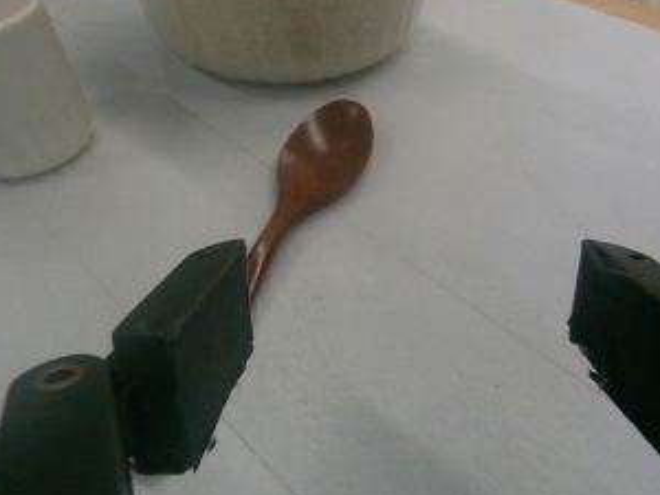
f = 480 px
Out of pixel (436, 333) and pixel (370, 27), which is closer in?
Pixel (436, 333).

Pixel (425, 278) is it farther from camera than pixel (460, 368)? Return a boolean.
True

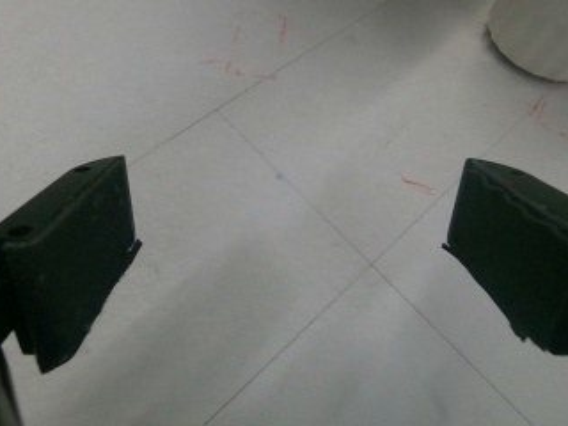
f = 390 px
Out of pixel (510, 212) and pixel (291, 387), which is closer in?
Pixel (510, 212).

Pixel (462, 27) is it farther from camera than pixel (165, 332)? Return a boolean.
True

